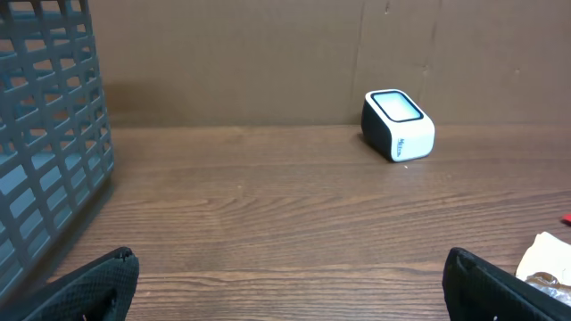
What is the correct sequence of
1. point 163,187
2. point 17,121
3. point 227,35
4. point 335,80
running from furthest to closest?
point 335,80 > point 227,35 > point 163,187 > point 17,121

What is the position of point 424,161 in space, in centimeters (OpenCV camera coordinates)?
(23.4, 0.1, 49.1)

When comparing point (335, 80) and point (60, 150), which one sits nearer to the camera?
point (60, 150)

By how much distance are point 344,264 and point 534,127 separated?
1.954 feet

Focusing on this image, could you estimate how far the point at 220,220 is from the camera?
36.1 centimetres

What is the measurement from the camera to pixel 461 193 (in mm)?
414

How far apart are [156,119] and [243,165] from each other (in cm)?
26.3

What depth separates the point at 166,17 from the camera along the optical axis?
1.705 feet

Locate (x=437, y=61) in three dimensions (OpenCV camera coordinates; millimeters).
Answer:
(300, -200, 573)

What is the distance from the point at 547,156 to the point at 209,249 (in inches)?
23.16

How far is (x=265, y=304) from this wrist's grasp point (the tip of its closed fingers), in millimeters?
195

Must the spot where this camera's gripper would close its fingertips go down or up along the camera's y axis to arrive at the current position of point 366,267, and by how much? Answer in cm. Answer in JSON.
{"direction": "down", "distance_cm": 7.6}

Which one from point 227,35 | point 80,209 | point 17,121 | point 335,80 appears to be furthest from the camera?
point 335,80

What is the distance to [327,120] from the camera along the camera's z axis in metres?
0.63

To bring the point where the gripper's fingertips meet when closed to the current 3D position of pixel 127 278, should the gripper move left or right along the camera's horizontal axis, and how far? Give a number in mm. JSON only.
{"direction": "left", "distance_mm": 48}

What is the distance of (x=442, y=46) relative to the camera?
559 millimetres

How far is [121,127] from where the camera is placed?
2.004ft

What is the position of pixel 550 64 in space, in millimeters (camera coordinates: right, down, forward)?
(537, -196, 583)

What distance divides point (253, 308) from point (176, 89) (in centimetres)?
46.9

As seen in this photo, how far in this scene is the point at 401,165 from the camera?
47.9 cm

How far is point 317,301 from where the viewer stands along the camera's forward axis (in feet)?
0.87

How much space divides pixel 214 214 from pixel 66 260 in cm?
16.1

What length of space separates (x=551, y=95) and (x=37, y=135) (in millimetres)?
880

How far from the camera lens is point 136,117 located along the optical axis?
2.004 ft

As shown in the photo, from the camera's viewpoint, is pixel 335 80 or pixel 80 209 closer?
pixel 80 209

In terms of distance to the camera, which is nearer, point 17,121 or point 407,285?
point 17,121

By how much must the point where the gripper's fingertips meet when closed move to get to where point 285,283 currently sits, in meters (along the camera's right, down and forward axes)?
(0.000, 0.086, 0.187)
